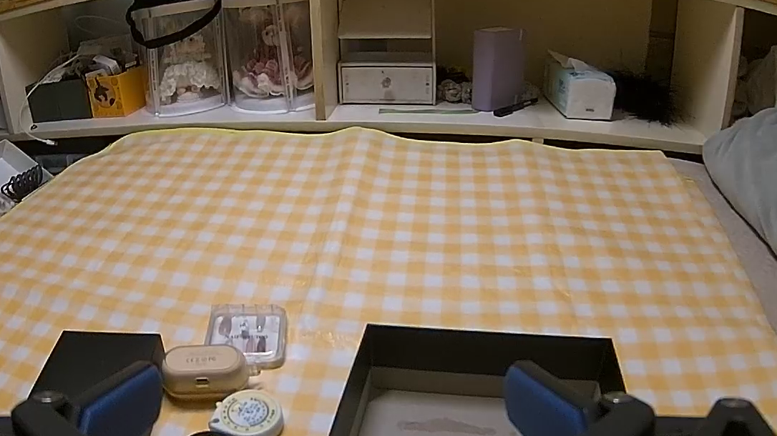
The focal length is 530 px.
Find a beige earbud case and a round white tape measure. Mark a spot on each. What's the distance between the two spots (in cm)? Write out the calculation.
Beige earbud case: at (202, 369), depth ≈ 40.9 cm
Round white tape measure: at (253, 417), depth ≈ 39.1 cm
Offset across the image ≈ 5.5 cm
Depth offset = 40.9 − 39.1 = 1.8 cm
Total distance = √(offset across the image² + depth offset²) = √(5.5² + 1.8²) = 5.8 cm
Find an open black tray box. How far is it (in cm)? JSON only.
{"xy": [484, 362], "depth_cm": 39.7}
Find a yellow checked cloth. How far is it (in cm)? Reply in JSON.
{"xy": [398, 224], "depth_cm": 63.5}
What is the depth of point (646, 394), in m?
0.387
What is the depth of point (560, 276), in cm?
53.0
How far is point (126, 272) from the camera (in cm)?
56.8
